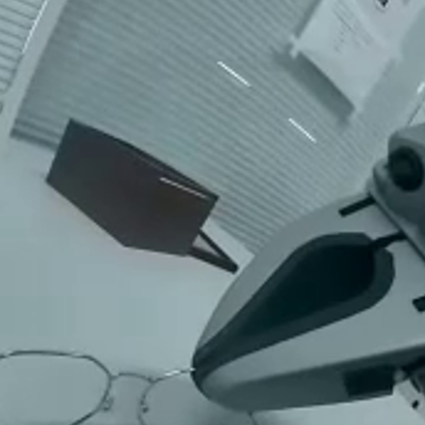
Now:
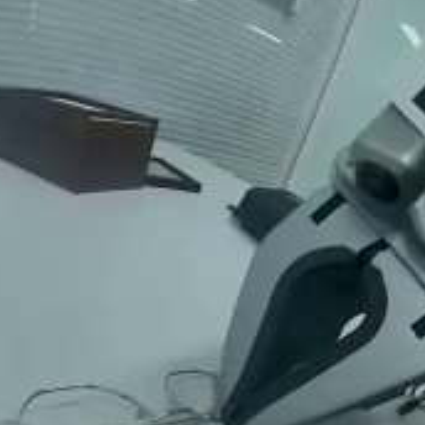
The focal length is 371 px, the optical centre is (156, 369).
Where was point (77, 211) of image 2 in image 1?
[121, 261]
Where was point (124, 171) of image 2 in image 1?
[173, 236]
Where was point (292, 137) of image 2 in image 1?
hidden
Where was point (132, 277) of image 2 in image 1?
[175, 349]
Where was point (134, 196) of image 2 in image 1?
[176, 261]
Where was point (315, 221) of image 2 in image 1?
moved
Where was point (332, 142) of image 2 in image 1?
hidden
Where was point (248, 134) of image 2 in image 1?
[280, 227]
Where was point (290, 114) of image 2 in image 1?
hidden
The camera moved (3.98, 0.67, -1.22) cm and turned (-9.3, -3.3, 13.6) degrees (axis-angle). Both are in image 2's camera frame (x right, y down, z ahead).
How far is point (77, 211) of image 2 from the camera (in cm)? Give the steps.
Same point in image 1: (121, 261)
Lens distortion: too large to triangulate
Estimated depth ≈ 37.0 cm
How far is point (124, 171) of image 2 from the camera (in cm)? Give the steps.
Same point in image 1: (173, 236)
Lens distortion: too large to triangulate
Estimated depth ≈ 44.7 cm
